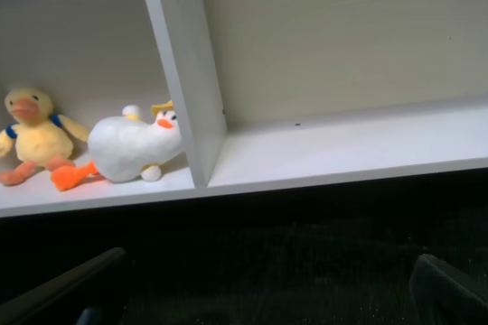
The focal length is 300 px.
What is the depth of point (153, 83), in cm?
43.0
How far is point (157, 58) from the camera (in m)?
0.416
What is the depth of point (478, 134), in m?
0.364
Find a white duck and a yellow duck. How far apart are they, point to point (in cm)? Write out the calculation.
White duck: pixel (133, 145), depth: about 33.1 cm
Yellow duck: pixel (39, 135), depth: about 39.3 cm
Difference across the image: about 15.7 cm
Depth difference = 39.3 - 33.1 = 6.2 cm
Total distance = sqrt(difference across the image^2 + depth difference^2) = sqrt(15.7^2 + 6.2^2) = 16.9 cm
